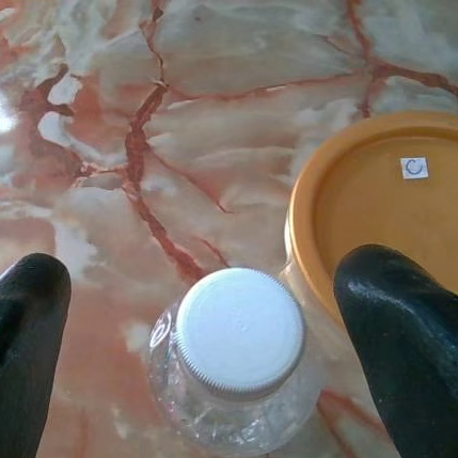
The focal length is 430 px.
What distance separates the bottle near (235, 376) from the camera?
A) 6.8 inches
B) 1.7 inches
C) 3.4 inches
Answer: C)
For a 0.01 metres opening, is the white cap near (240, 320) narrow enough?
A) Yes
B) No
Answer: B)
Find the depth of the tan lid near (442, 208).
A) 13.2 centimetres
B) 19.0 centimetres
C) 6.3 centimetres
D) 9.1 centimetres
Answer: B)
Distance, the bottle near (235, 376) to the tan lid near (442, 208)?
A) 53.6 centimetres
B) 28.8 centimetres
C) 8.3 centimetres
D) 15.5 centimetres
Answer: D)
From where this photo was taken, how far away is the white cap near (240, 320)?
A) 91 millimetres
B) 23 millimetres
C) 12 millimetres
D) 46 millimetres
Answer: A)
